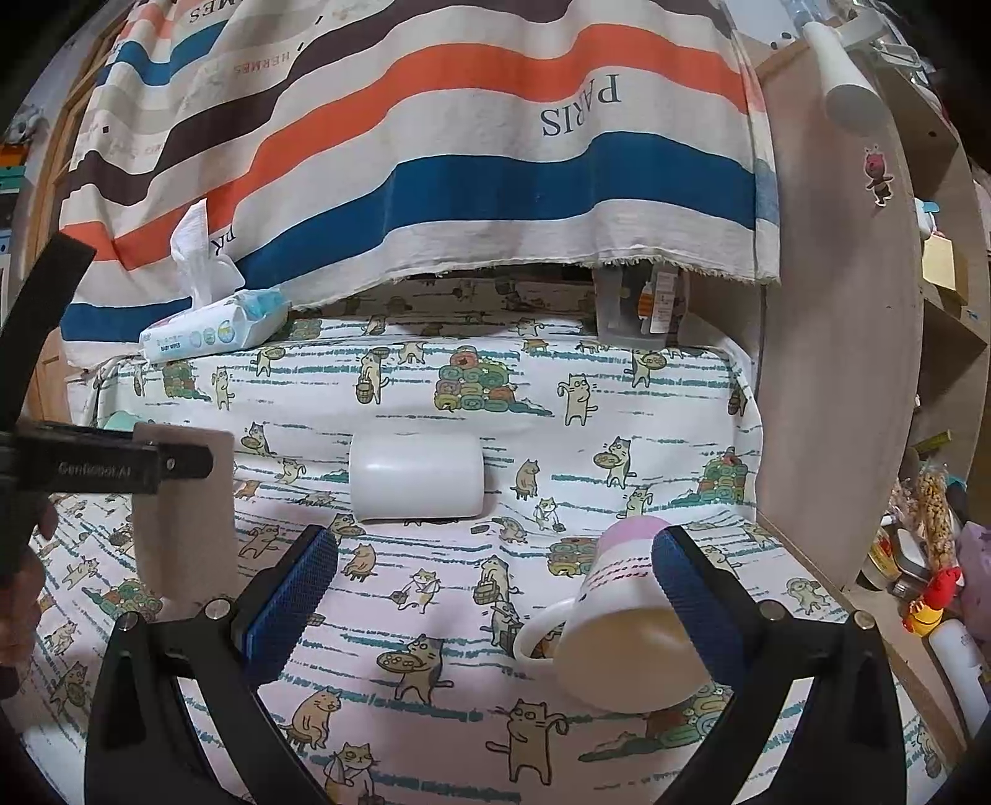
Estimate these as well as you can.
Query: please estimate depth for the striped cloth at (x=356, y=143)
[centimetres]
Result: 31.6 cm
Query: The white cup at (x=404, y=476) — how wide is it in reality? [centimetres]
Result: 7.4 cm
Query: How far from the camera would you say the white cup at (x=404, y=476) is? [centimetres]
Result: 29.9 cm
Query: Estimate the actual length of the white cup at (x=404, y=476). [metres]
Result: 0.110 m
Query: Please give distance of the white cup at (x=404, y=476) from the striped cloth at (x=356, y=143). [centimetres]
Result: 35.5 cm
